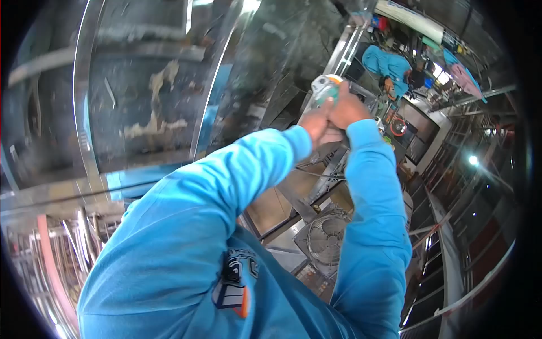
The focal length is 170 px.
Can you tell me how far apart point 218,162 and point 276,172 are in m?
0.109

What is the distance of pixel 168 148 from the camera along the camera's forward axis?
12.88 inches

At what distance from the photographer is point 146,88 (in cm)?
22.1

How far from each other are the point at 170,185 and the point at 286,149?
0.205 meters

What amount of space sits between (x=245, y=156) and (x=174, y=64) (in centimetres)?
19.9

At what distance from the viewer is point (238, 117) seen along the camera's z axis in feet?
1.324

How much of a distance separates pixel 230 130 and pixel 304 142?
181 mm

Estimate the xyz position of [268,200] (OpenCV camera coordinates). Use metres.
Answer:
(0.085, 0.425, 1.916)

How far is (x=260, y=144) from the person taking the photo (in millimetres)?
318

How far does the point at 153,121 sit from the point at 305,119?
0.301 m

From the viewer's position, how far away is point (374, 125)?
27.4 centimetres

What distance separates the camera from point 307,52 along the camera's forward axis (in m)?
1.217

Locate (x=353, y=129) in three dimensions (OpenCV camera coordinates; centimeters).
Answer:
(17.8, -6.3, 29.7)

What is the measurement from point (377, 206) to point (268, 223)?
5.398ft

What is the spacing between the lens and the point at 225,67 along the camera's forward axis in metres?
0.240

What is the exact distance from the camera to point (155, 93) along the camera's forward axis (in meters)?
0.239

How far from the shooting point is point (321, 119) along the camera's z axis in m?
0.346

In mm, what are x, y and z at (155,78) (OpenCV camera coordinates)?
(-172, -138, 221)
